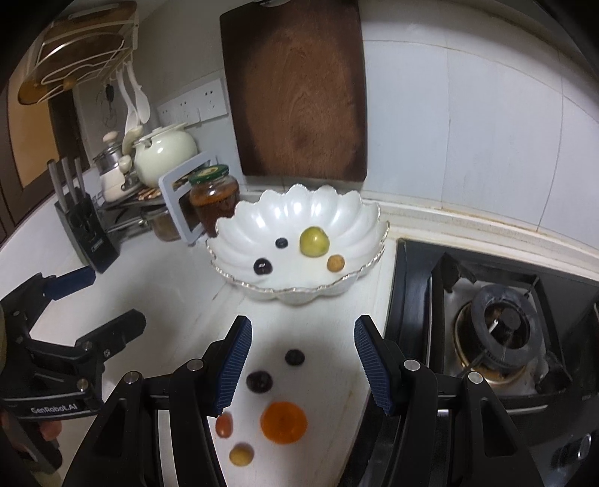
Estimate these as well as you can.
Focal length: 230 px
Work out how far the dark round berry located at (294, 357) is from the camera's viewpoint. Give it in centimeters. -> Around 24.5 cm
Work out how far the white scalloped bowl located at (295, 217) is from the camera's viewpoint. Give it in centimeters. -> Around 45.9 cm
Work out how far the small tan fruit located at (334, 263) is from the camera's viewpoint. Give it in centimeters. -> Around 33.8 cm
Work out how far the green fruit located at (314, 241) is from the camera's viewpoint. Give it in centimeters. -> Around 35.3 cm
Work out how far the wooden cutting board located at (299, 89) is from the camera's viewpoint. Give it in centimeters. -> Around 31.8 cm
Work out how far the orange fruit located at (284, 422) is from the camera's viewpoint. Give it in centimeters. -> Around 16.9 cm
